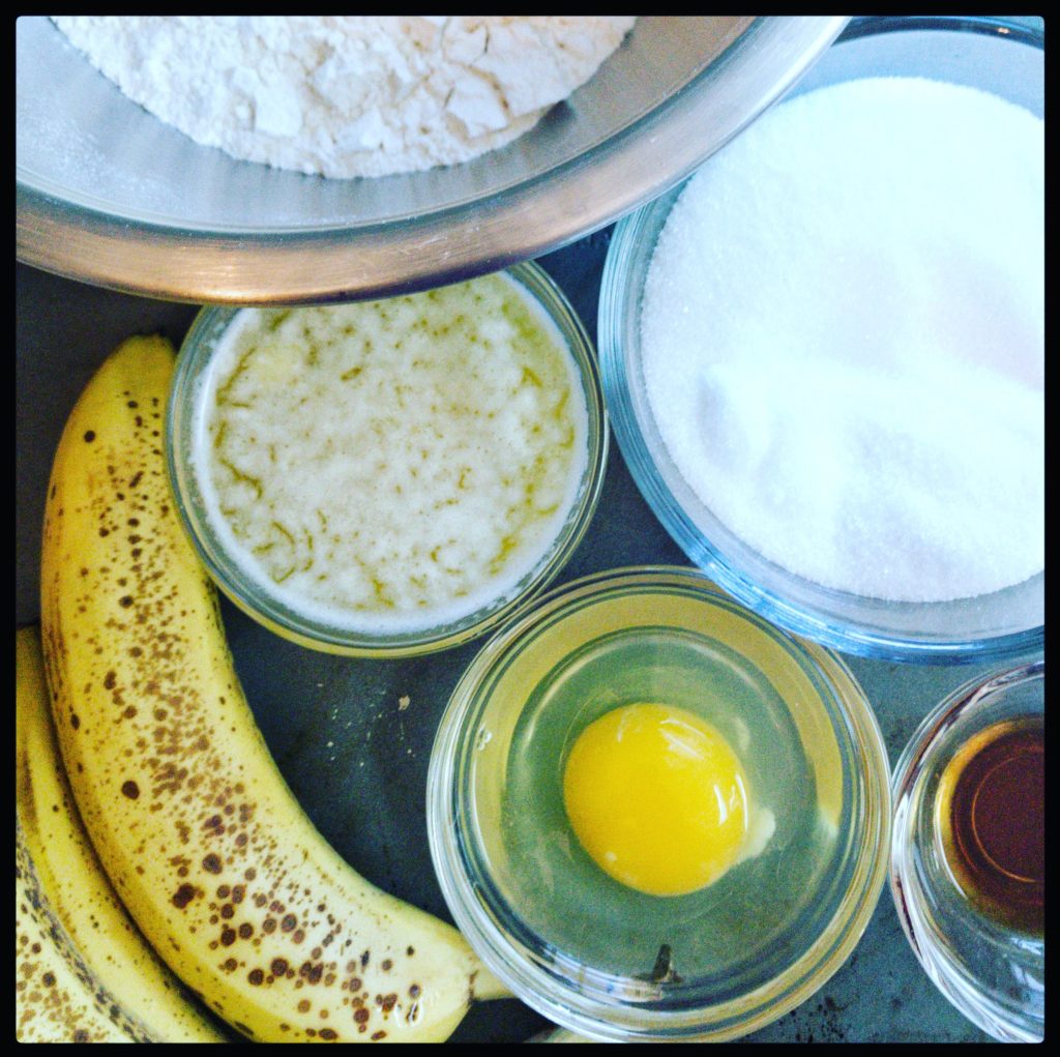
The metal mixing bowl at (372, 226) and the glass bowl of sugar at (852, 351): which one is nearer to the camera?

The metal mixing bowl.

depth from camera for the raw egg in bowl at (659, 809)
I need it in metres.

~0.324 m.

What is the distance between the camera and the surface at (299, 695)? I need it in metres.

~0.351 m.

